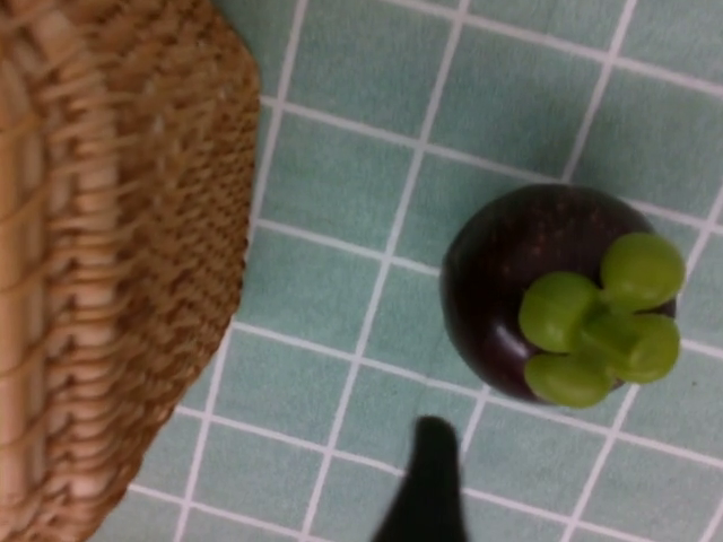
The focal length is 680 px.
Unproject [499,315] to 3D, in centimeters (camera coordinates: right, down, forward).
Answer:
(4.0, 1.0, 18.4)

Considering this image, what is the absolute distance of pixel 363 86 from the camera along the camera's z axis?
219 mm

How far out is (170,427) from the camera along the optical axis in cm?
26.0

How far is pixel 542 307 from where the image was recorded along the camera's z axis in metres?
0.17

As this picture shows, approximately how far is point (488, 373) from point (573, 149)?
8.0 centimetres

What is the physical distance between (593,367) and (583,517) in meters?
0.12

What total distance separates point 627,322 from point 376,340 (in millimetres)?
98

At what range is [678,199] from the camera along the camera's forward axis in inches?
8.73

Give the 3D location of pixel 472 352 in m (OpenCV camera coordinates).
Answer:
(0.034, 0.021, 0.193)

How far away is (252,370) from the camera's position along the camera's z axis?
9.92 inches

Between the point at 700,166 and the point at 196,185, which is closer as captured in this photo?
the point at 196,185

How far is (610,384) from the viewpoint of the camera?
0.557ft

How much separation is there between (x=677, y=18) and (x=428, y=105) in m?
0.08

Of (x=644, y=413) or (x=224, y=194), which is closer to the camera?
(x=224, y=194)

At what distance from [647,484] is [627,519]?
0.054 feet

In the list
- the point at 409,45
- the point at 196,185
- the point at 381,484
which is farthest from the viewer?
the point at 409,45

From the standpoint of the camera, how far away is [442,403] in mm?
250

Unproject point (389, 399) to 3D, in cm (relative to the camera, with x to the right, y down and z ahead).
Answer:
(1.4, 4.5, 25.1)

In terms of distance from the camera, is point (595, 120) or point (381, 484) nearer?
point (381, 484)

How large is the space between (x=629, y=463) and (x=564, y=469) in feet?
0.08

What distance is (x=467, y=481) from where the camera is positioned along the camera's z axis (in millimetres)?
259

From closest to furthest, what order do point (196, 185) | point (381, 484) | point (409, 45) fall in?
point (381, 484)
point (196, 185)
point (409, 45)

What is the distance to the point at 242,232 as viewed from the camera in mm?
226
